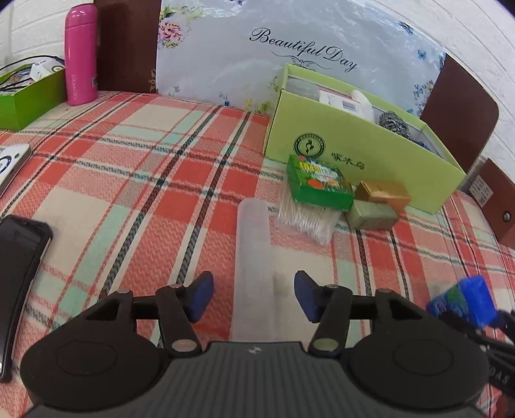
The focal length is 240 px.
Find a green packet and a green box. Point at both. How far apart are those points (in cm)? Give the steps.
Green packet: pixel (319, 183), depth: about 21.8 cm
Green box: pixel (365, 151), depth: about 24.3 cm
Gap in the image plane: about 7.8 cm
Depth gap = 24.3 - 21.8 = 2.5 cm
Total distance = sqrt(gap in the image plane^2 + depth gap^2) = sqrt(7.8^2 + 2.5^2) = 8.2 cm
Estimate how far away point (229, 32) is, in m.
0.28
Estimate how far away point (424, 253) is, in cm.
23.5
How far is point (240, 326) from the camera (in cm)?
13.6
